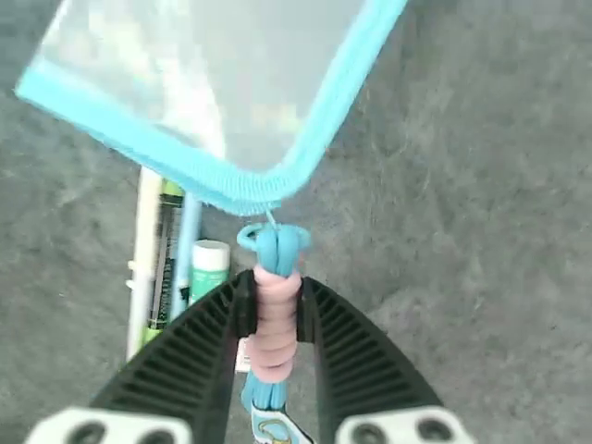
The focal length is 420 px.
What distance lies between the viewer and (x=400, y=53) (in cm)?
23.2

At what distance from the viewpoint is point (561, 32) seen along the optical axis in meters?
0.237

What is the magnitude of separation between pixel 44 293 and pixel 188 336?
0.189 meters

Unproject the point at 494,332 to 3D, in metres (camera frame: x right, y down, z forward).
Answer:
(0.123, 0.071, 0.270)

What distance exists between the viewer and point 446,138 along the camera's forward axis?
244 mm

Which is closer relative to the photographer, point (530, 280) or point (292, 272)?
point (292, 272)

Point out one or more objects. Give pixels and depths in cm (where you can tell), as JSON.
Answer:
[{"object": "pull cord", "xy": [275, 324]}, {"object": "pouch", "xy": [214, 83]}, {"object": "pens", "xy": [162, 251], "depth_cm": 24.4}]

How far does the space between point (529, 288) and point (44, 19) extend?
31.8 centimetres

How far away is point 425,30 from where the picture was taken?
23.1 centimetres

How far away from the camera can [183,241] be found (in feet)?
0.797

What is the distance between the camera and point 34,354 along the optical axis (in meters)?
0.250

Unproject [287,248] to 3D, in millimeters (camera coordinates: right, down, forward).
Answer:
(-5, 8, 127)

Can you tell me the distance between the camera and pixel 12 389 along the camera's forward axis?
0.831ft

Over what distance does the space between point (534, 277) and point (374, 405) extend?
0.225m

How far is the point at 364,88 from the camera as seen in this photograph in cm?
23.4

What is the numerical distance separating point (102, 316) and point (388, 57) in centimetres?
22.3

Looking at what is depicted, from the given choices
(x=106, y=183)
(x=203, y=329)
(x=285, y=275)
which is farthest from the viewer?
(x=106, y=183)

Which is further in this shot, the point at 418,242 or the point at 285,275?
the point at 418,242
